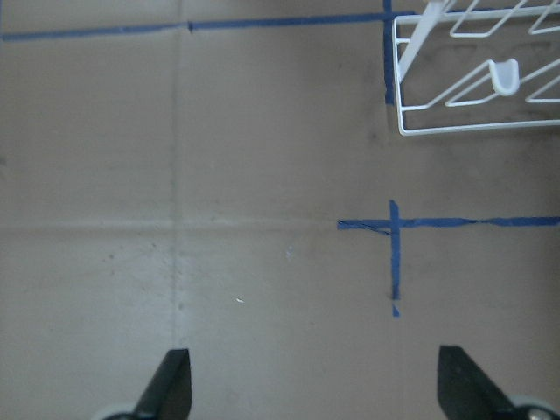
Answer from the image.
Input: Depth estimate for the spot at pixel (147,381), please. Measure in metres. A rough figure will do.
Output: 0.47 meters
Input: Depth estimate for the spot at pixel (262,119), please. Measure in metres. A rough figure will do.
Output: 0.48 meters
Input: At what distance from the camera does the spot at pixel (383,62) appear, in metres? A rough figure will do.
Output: 0.47 meters
